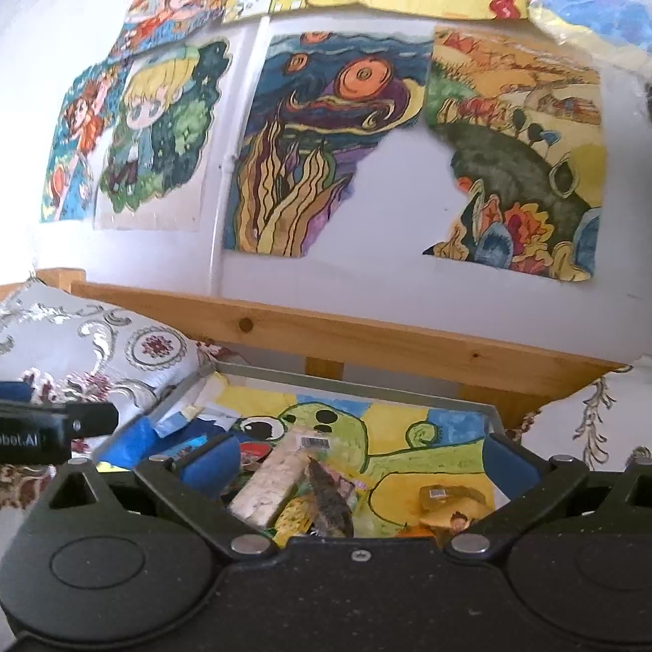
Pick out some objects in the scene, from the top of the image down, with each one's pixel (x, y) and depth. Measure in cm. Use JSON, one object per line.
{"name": "cartoon character drawing", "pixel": [160, 85], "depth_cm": 48.2}
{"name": "colorful painting", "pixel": [323, 102], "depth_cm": 45.4}
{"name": "colorful painting", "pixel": [89, 107], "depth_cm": 51.5}
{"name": "colorful painting", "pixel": [520, 117], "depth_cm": 41.1}
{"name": "colorful painting", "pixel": [159, 139], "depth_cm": 50.1}
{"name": "cartoon character drawing", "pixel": [69, 185], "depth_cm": 55.3}
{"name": "blue plastic package", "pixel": [133, 445], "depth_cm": 30.0}
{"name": "colorful painting", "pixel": [398, 468], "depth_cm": 35.6}
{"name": "white wrapped snack bar", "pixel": [262, 499], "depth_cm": 26.5}

